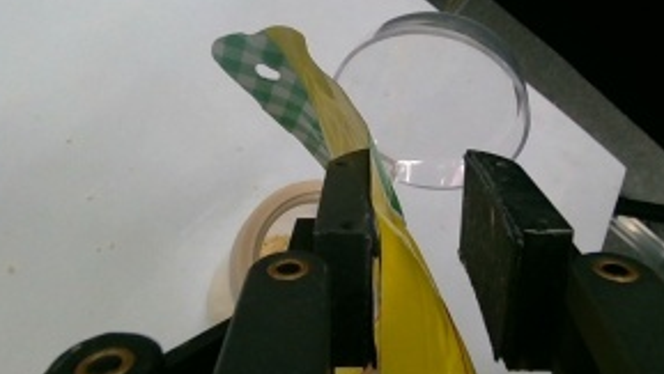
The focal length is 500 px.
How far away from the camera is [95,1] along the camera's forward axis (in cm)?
32.7

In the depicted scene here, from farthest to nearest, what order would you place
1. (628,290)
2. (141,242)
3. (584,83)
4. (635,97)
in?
(584,83)
(635,97)
(141,242)
(628,290)

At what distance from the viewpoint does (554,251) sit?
0.074 metres

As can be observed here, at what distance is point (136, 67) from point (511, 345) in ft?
0.991

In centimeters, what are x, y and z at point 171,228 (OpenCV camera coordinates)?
(-9.1, 2.4, 29.2)

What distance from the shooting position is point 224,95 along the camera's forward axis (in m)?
0.334

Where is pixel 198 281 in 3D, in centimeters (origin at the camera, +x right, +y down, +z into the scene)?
(-7.4, 5.3, 28.5)

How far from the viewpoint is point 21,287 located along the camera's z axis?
0.843 ft

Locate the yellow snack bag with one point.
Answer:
(400, 313)

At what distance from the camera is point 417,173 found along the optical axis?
219 millimetres

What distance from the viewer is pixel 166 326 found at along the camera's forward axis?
27.2 cm

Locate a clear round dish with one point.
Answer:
[435,102]

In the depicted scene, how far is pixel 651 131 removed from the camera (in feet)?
3.869

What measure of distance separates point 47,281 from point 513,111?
0.239 meters

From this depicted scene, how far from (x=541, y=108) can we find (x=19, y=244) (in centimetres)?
39.8

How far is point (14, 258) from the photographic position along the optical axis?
0.855 ft

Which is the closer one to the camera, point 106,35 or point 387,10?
point 106,35

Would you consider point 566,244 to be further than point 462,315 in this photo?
No
